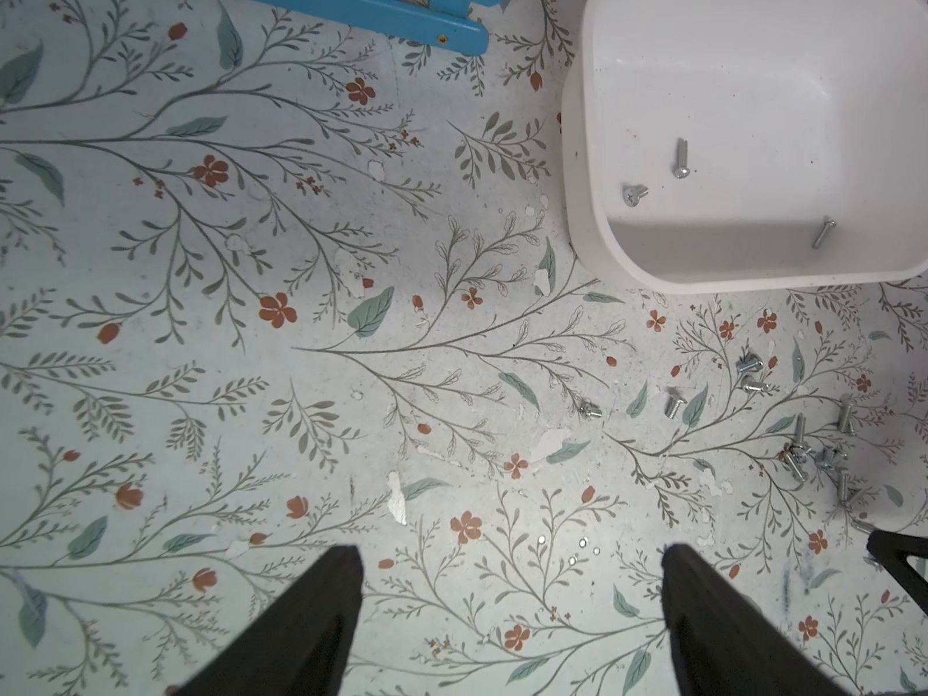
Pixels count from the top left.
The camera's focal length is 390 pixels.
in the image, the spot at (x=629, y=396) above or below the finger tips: Above
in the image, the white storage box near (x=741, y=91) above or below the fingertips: Above
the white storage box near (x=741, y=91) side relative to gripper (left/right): Right
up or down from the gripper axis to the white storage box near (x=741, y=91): Up
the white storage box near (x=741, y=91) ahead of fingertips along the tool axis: 0.257m
